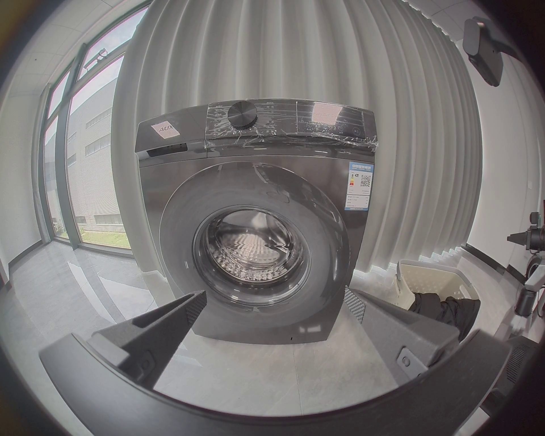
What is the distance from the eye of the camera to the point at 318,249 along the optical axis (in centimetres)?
32.2

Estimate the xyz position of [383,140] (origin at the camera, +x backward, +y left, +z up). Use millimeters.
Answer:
(-661, -642, 448)

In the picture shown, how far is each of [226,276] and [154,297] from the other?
0.69 meters

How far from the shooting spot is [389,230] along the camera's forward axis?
85.7 centimetres

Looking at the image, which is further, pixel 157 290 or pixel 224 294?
pixel 157 290

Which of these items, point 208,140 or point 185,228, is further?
point 185,228

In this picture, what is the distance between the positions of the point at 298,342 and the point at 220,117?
80.2 centimetres

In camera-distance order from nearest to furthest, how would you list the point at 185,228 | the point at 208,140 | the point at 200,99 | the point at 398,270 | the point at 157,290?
the point at 208,140 < the point at 185,228 < the point at 398,270 < the point at 200,99 < the point at 157,290

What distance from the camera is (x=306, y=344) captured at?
513 mm

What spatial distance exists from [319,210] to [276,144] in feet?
0.52

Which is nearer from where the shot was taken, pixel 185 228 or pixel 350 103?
pixel 185 228

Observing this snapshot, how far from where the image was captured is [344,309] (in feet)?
2.23

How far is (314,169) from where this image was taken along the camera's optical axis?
292mm

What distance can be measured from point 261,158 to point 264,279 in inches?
14.57

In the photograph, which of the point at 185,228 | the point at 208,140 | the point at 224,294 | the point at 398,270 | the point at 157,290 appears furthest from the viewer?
the point at 157,290

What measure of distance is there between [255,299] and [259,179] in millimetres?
352

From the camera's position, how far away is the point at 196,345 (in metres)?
0.48

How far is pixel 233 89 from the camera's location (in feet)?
1.91

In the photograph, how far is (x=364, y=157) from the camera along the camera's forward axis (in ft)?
0.92

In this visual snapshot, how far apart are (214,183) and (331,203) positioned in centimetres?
23.1

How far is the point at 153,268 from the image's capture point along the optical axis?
891 millimetres

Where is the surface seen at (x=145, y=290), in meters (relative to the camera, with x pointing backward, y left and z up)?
(-0.732, 0.849, -0.484)

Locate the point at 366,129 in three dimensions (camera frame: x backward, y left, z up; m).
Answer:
(-0.257, -0.206, 0.193)
